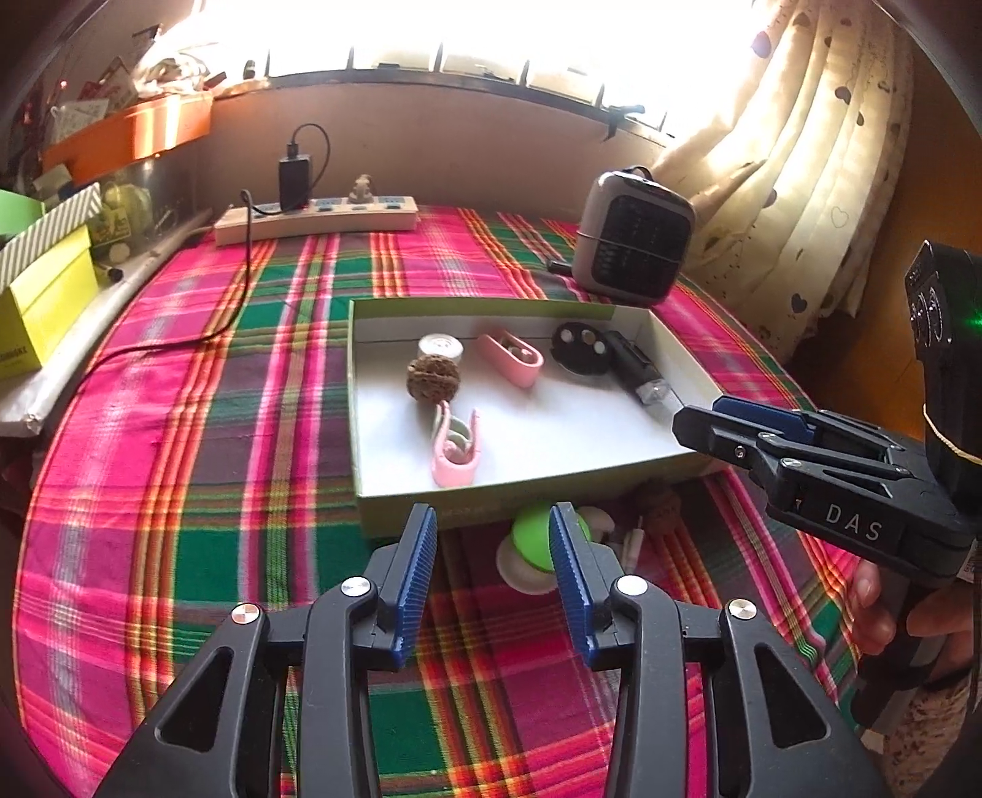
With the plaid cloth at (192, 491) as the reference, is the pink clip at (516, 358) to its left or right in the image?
right
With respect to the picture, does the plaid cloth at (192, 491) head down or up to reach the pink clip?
up
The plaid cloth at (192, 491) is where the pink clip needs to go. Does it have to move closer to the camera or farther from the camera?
closer
